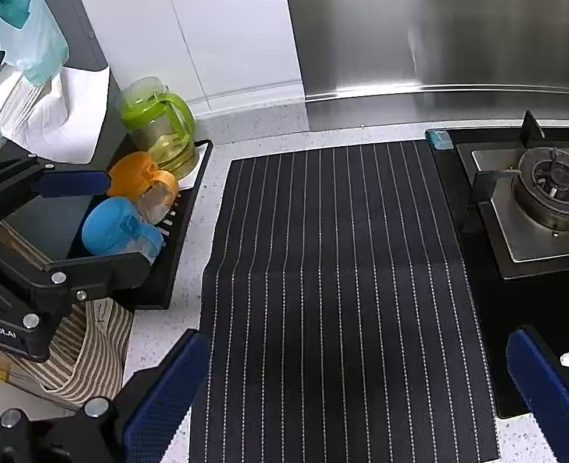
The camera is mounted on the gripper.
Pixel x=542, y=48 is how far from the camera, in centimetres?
That's 38.5 centimetres.
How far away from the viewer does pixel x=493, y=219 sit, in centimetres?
Close to 37.5 centimetres.
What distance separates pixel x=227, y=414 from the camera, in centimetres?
The camera is 32.9 centimetres from pixel x=227, y=414.
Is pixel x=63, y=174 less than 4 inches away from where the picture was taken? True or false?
false
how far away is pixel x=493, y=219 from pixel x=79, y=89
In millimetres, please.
Best guess: 487 millimetres.
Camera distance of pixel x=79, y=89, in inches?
12.0 inches or so.
